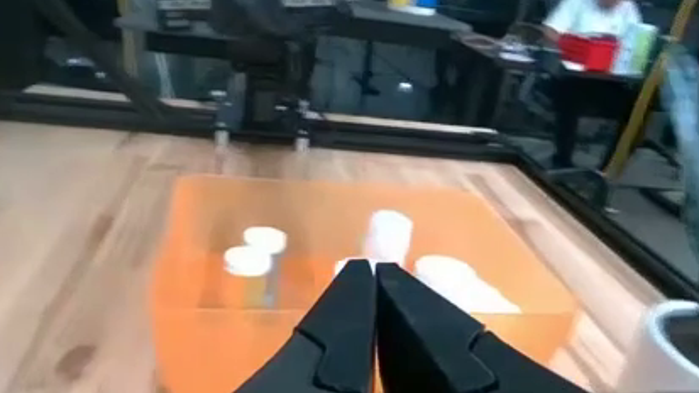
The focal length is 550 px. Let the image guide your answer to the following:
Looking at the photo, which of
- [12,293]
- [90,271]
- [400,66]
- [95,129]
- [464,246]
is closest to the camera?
[12,293]

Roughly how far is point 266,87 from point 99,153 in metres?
0.23

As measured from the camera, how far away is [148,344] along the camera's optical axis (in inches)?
13.63

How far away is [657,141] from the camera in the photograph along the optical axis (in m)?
3.33

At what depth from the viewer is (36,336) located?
0.34m

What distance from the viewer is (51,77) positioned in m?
0.77

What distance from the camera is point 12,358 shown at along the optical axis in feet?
1.04

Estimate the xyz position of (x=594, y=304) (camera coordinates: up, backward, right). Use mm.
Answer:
(-91, -471, 207)

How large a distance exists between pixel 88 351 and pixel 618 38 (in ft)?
8.04

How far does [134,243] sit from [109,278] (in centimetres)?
5.5

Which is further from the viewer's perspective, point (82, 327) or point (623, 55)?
point (623, 55)

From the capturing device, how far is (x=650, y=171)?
3.32 meters

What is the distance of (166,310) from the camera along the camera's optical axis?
0.944 feet

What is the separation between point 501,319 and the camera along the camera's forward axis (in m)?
0.32

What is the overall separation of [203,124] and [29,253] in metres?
0.35

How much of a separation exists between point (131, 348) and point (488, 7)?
3.50m

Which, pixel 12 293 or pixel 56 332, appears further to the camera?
pixel 12 293

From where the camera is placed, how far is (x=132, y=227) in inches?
18.86

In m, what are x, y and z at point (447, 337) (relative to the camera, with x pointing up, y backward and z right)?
(-0.019, -0.073, 0.013)

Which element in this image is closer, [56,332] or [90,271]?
[56,332]

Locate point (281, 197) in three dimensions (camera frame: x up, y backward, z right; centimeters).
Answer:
(-0.1, -45.7, -5.7)

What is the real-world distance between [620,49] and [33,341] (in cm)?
246.2

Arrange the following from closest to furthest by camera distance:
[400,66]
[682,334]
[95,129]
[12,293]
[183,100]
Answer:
[682,334], [12,293], [95,129], [183,100], [400,66]
